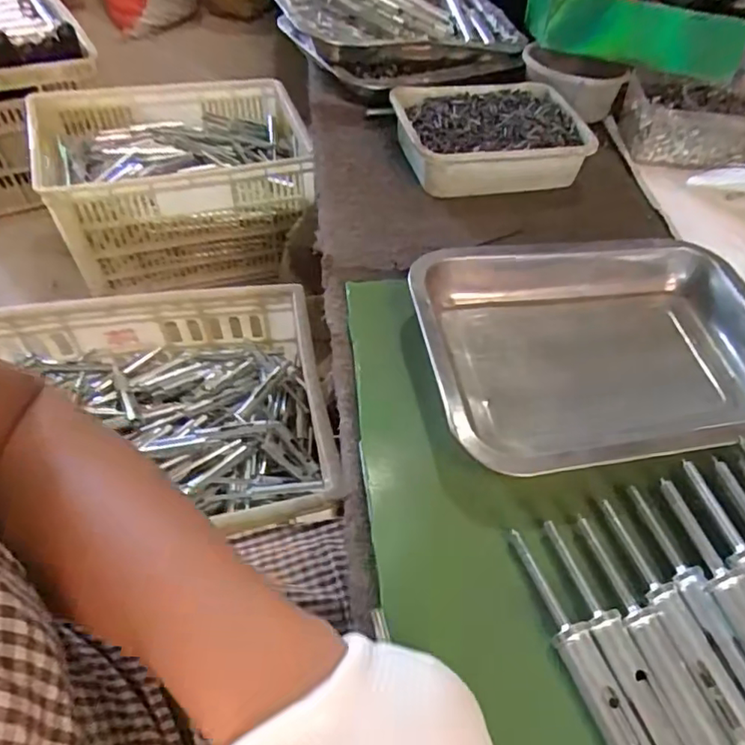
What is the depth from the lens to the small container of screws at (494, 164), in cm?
54.9
